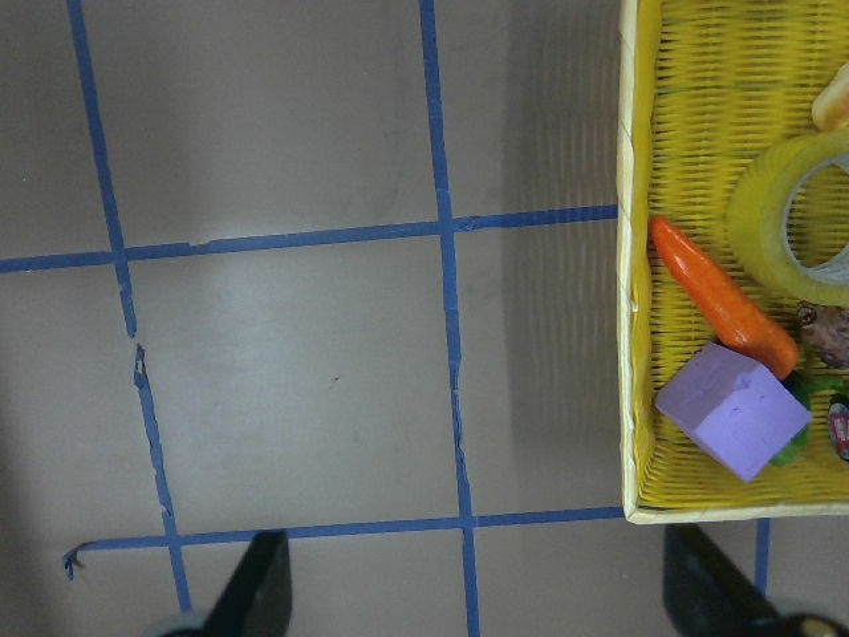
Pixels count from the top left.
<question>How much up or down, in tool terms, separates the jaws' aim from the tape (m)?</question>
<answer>0.124 up</answer>
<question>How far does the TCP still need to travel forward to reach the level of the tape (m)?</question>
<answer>0.250</answer>
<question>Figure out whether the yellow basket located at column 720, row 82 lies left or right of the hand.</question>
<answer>right</answer>
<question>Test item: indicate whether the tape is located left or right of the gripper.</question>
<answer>right</answer>
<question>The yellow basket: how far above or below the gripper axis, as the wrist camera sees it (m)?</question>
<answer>0.190 up</answer>
